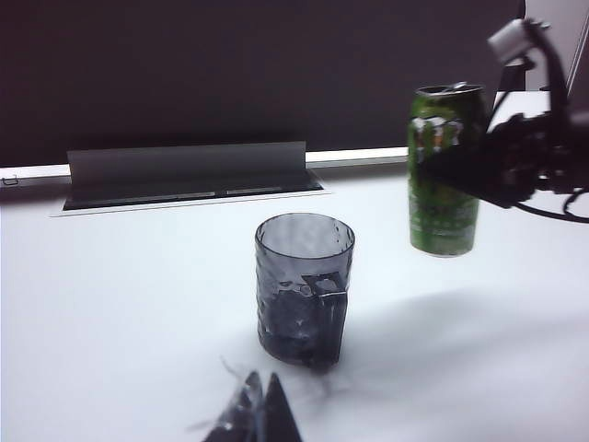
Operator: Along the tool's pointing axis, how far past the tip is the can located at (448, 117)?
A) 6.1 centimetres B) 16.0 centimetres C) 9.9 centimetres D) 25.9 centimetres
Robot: D) 25.9 centimetres
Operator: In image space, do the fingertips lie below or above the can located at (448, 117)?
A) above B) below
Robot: B) below
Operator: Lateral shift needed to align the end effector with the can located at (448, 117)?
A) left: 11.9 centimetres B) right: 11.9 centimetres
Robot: B) right: 11.9 centimetres
